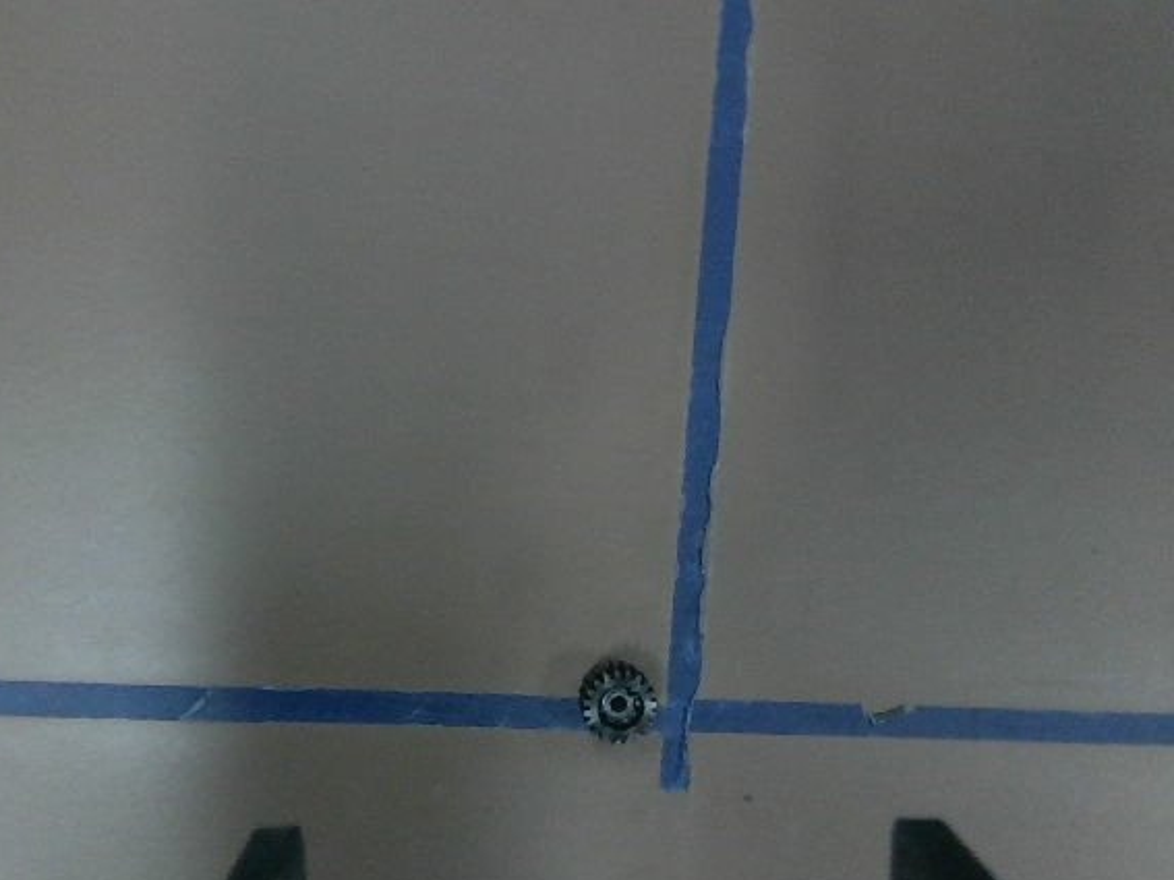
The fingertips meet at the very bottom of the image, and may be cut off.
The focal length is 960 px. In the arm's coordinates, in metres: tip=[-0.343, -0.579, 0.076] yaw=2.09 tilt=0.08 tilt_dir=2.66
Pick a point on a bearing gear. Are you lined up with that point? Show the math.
Bearing gear: at (620, 702)
Spot straight below the gripper: (534, 669)
Offset right in the image ≈ 0.025 m
Offset up in the image ≈ -0.009 m
Image right, in the arm's axes = (cos(yaw), sin(yaw)) = (cos(2.09), sin(2.09)) = (-0.496, 0.868)
Image up, in the arm's axes = (-sin(yaw), cos(yaw)) = (-0.868, -0.496)
Move = offset right · image right + offset up · image up = 0.025 · (-0.496, 0.868) + (-0.009) · (-0.868, -0.496) = (-0.005, 0.026) m
Goal = tip + move = (-0.343, -0.579) + (-0.005, 0.026) = (-0.348, -0.553) m
Length of the move = √((-0.005)² + 0.026²) = 0.026 m
Lined up (within 0.02 m)? 0.026 ≥ 0.02, so no
